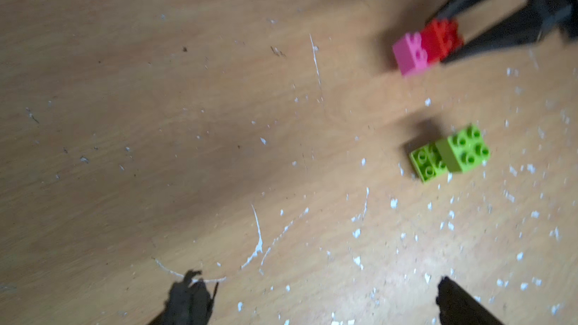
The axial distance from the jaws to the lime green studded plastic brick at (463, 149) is 12.6 cm.
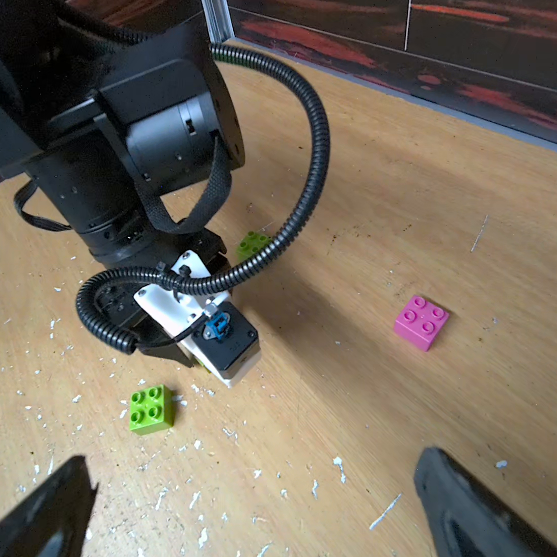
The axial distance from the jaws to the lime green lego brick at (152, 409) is 15.2 cm.
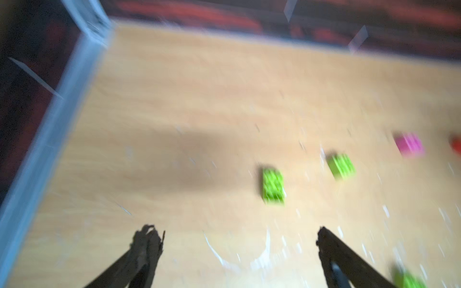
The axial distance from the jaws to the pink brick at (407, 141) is 24.0 cm.
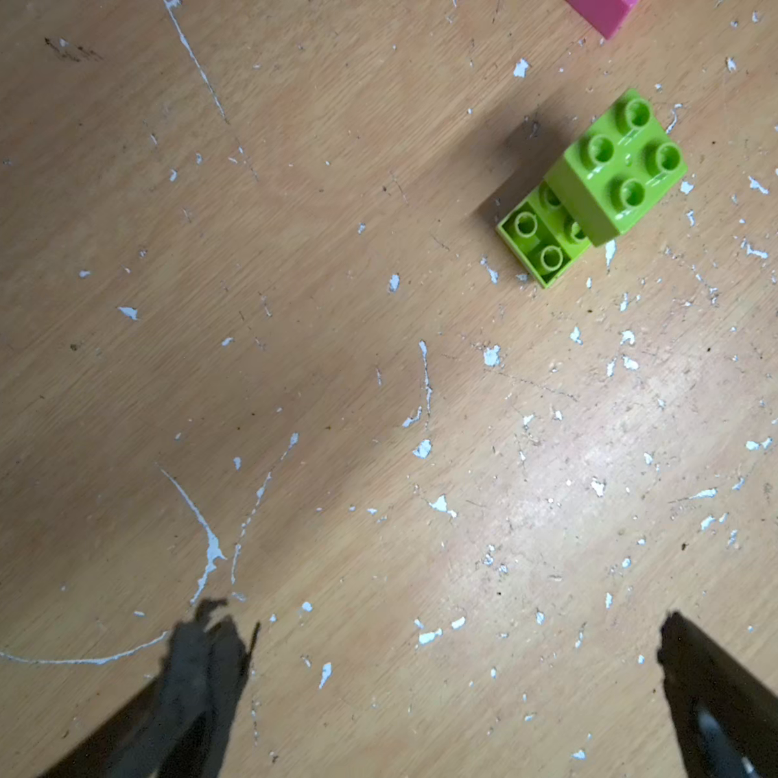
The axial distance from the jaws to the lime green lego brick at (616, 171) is 9.6 cm.
